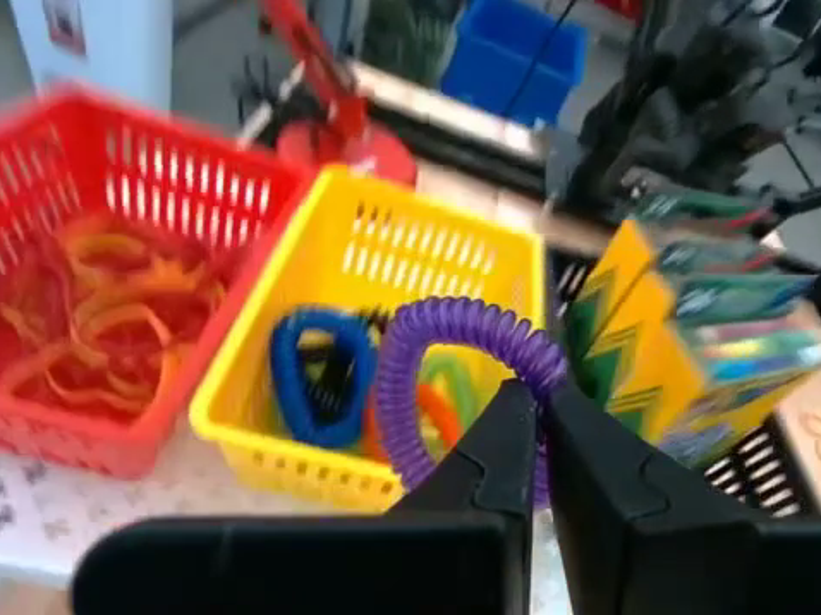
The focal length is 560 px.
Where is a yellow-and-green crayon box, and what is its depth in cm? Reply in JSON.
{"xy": [693, 404], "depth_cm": 19.7}
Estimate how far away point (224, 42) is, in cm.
234.6
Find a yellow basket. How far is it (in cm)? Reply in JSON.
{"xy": [378, 248], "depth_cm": 29.0}
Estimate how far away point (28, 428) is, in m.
0.16
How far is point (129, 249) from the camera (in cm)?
24.6
